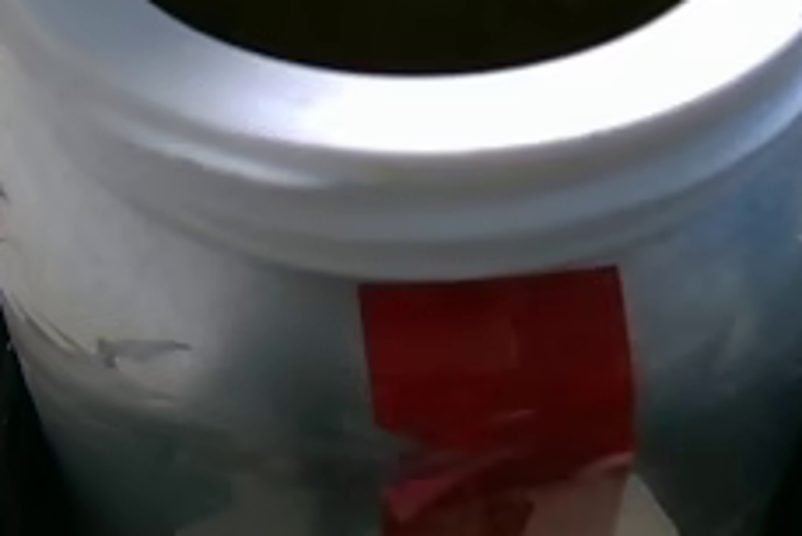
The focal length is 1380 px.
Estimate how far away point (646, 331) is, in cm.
7.6
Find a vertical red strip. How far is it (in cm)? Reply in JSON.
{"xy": [502, 376], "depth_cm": 7.4}
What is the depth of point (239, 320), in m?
0.076
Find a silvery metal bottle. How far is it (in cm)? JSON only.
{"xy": [422, 359], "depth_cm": 7.4}
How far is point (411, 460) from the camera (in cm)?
7.7
